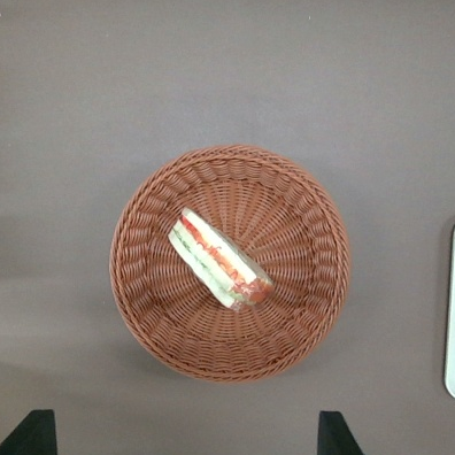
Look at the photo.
I need the length of the sandwich at (218,261). Give it in centimetres. Answer: 14.0
Is the sandwich at (218,261) small enough across to fit a 10 centimeters opening? Answer: Yes
Does the basket at (152,326) measure less than 20 centimeters from side to side? Answer: No
